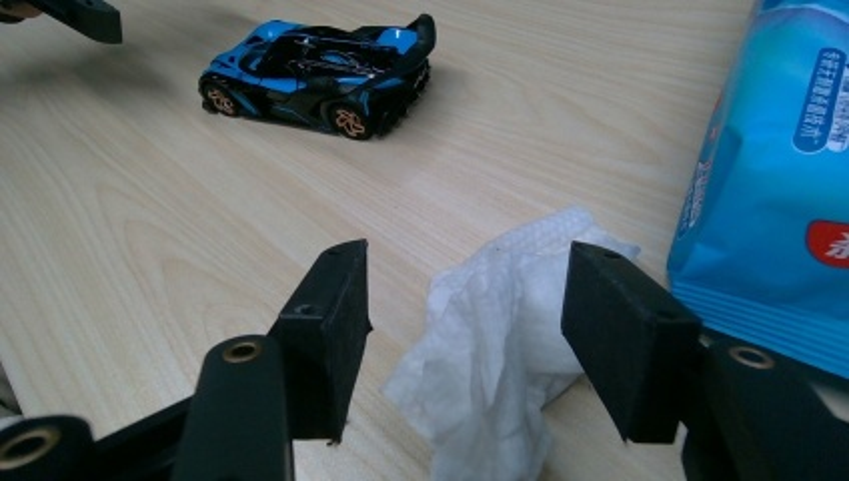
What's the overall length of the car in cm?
Maybe 13.2 centimeters.
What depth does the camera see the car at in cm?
Close to 22.2 centimeters.
